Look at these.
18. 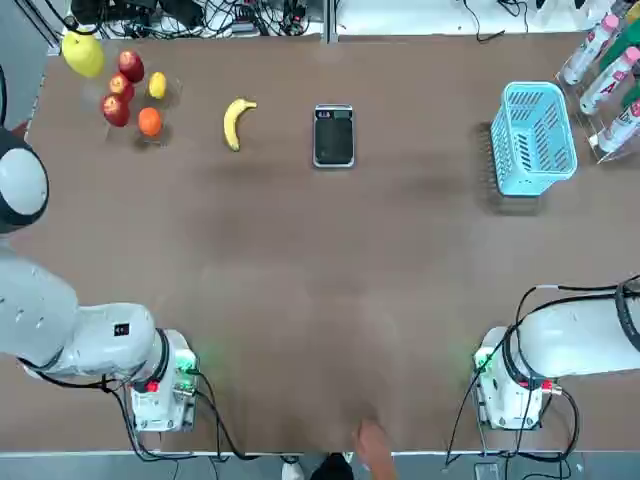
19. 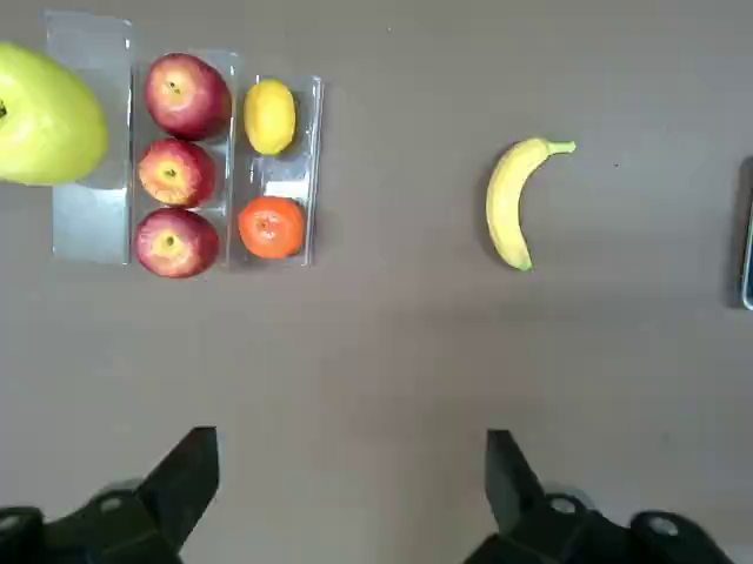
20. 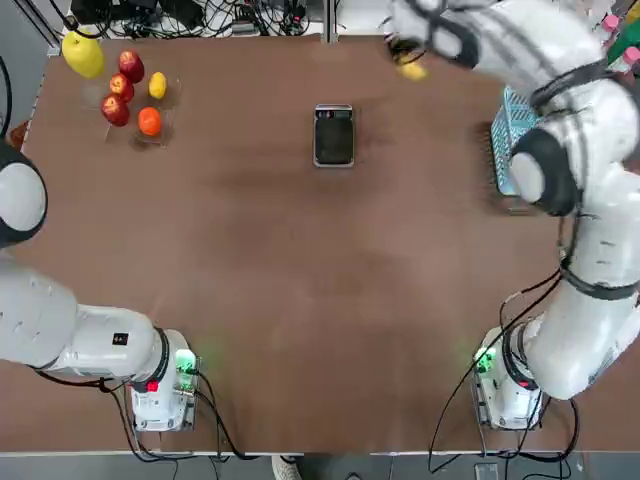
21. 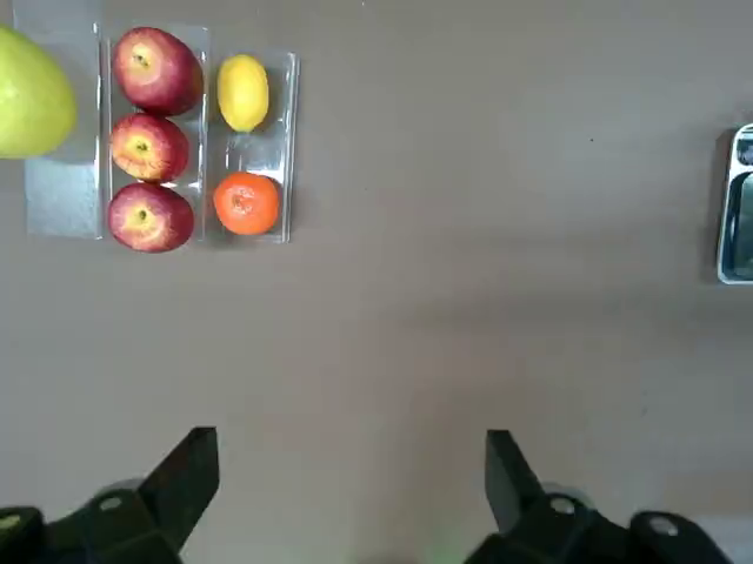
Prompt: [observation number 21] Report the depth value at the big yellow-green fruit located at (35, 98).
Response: The distance between the lens and the big yellow-green fruit located at (35, 98) is 387 millimetres.

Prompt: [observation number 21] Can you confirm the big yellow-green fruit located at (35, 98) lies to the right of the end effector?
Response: no

